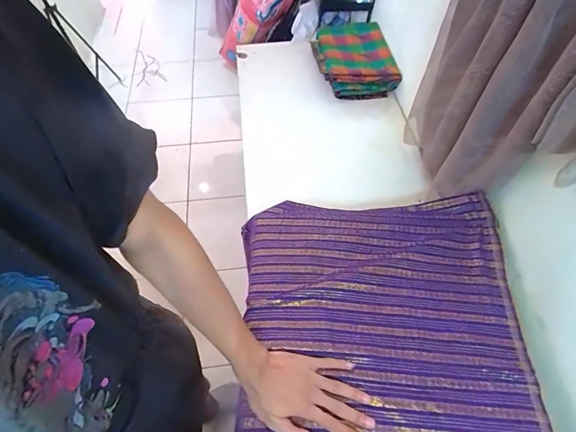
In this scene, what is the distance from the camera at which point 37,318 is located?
9.68 inches

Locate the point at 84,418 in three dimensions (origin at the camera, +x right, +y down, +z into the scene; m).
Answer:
(-0.172, 0.171, 0.283)

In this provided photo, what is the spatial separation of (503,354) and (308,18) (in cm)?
133.5

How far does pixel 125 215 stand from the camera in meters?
0.30

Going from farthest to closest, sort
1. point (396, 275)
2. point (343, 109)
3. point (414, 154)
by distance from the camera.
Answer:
point (343, 109)
point (414, 154)
point (396, 275)

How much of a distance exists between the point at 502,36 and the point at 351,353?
54.3 cm

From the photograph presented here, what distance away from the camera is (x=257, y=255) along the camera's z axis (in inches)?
24.64

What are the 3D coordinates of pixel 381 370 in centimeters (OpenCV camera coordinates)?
(14.6, 24.3, 52.4)

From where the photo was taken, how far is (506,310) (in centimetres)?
57.2

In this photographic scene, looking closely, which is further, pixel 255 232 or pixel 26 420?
pixel 255 232

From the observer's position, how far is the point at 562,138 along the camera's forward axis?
466 millimetres

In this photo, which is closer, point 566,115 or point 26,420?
point 26,420

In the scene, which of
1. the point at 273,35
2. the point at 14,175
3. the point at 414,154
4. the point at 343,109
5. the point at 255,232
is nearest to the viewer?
the point at 14,175

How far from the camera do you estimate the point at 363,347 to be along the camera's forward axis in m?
0.54

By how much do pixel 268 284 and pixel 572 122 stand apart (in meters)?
0.50

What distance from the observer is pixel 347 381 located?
515mm

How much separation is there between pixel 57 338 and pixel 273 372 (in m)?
0.30

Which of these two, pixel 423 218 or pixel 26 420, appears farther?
pixel 423 218

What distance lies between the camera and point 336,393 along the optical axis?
50.1 centimetres

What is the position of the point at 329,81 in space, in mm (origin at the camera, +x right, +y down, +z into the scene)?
(131, -423, 1047)

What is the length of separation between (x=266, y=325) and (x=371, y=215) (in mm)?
302

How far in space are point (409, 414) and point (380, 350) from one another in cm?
9.3

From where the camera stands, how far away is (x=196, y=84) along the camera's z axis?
2586 millimetres
